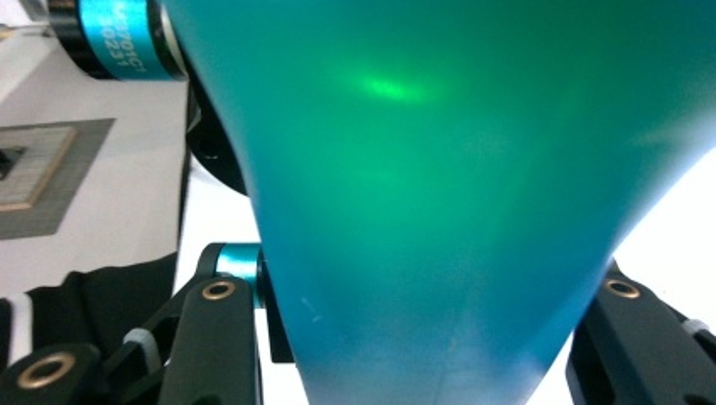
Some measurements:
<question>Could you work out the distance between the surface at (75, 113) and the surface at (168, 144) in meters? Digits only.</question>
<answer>0.50</answer>
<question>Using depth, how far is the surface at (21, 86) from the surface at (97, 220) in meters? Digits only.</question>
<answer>1.10</answer>
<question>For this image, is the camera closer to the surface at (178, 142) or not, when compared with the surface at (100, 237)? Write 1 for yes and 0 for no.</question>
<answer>0</answer>
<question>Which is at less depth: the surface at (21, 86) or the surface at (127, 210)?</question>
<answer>surface at (127, 210)</answer>
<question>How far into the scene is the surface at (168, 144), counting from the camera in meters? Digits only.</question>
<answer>1.37</answer>
